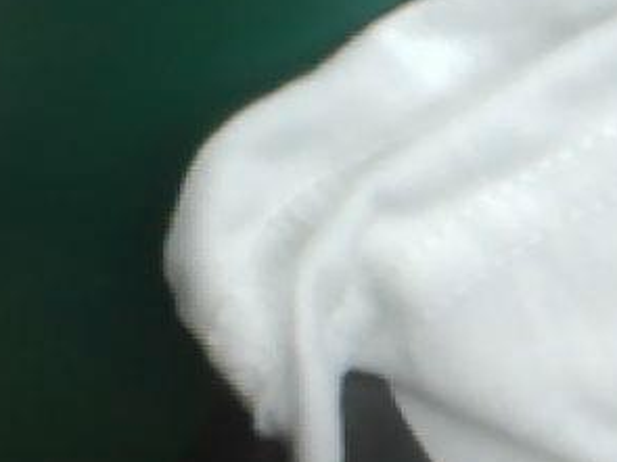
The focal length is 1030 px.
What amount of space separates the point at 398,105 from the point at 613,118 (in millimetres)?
22

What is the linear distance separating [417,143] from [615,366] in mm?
33

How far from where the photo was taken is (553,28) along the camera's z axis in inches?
3.88

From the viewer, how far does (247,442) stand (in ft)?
0.322

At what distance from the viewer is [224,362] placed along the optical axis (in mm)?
104

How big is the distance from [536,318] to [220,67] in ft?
0.137

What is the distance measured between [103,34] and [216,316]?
0.030 meters

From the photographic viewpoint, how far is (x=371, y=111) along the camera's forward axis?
0.100 meters

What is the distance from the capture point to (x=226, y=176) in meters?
0.100

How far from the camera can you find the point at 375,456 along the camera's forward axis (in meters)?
0.095

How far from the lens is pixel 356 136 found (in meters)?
0.101

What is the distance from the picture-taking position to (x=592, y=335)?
110mm

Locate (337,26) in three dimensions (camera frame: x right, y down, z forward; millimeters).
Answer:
(3, -20, 99)

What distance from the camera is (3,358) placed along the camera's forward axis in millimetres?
116

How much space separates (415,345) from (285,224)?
0.019 metres

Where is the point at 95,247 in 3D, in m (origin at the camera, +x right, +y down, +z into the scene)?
(-0.023, 0.002, 0.111)

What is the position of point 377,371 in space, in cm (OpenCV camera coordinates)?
(0.7, 1.5, 10.9)

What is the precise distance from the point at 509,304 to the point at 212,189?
3.3 cm
